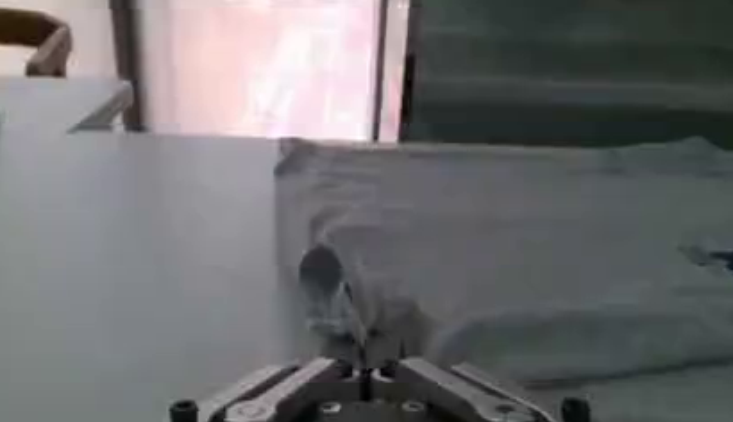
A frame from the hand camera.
Query: Estimate how far the spot at (224, 118) lies from the spot at (16, 213) in the physical scene.
Result: That's roughly 52.9 inches.
Query: How far apart are the spot at (623, 320) and the spot at (687, 258) in real space, point to point?
Result: About 4.6 inches, straight-line.
Query: I want to know how far the spot at (208, 390) is from the camera.
Result: 9.4 inches.
Query: Using depth, how far is the spot at (208, 390) from the spot at (362, 285)?
Result: About 3.2 inches apart.
Query: Tell me the distance from the viewpoint to the spot at (623, 320).
Result: I'd say 11.0 inches.
Query: Say whether the spot at (224, 118) is located less than 100 inches from the camera that shot this. Answer yes or no.
Result: yes
Query: The spot at (320, 70) is how far from the camera?
Result: Somewhere near 63.4 inches.
